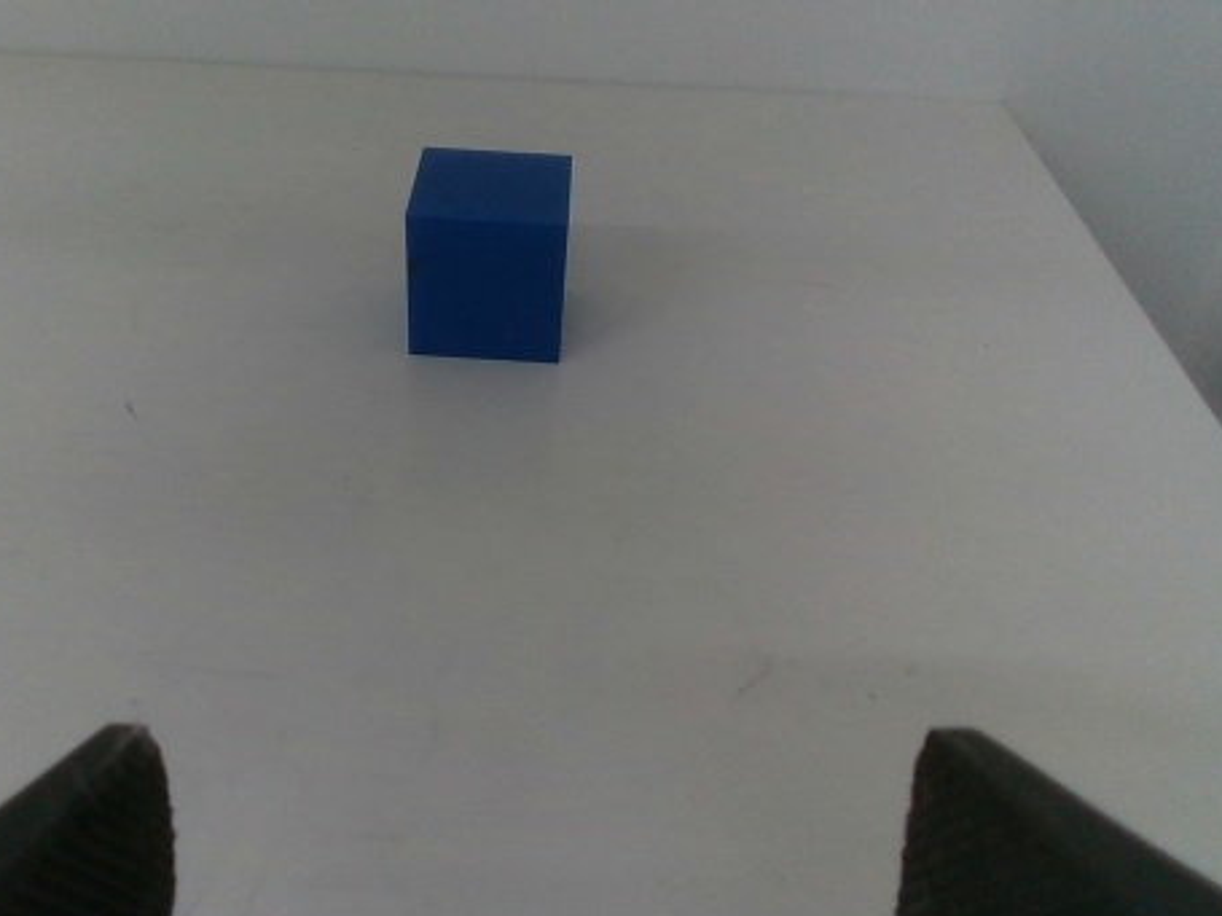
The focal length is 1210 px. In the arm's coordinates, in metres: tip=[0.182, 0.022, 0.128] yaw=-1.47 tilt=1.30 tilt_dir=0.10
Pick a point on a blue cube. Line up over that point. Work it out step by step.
Blue cube: pixel (492, 253)
Going straight down, the gripper lands: below the image
Error right in the image: about -0.003 m
Error up in the image: about 0.277 m
Image right, in the arm's axes = (cos(yaw), sin(yaw)) = (cos(-1.47), sin(-1.47)) = (0.101, -0.995)
Image up, in the arm's axes = (-sin(yaw), cos(yaw)) = (0.995, 0.101)
Move = error right * image right + error up * image up = -0.003 * (0.101, -0.995) + 0.277 * (0.995, 0.101) = (0.275, 0.031) m
Goal = tip + move = (0.182, 0.022) + (0.275, 0.031) = (0.457, 0.053) m
Length of the move = sqrt(0.275^2 + 0.031^2) = 0.277 m
Already lined up (within 0.02 m)? 0.277 >= 0.02, so no
